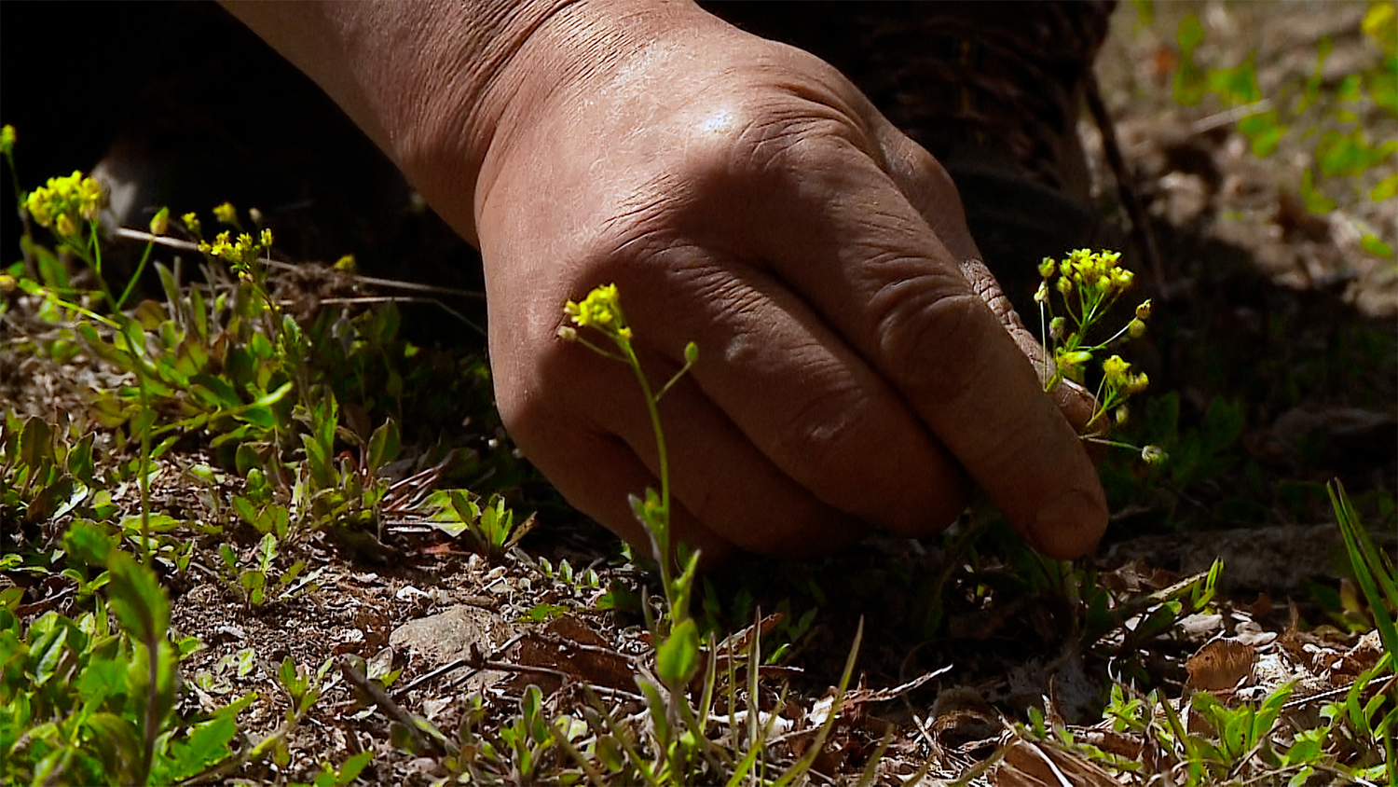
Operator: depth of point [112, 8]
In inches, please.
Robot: 20.8 in
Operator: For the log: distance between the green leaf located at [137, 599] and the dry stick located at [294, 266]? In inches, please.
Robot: 7.0 in
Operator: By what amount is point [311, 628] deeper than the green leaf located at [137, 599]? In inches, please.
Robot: 3.0 in
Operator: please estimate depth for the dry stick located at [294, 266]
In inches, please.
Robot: 18.7 in
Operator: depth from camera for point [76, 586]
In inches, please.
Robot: 15.1 in
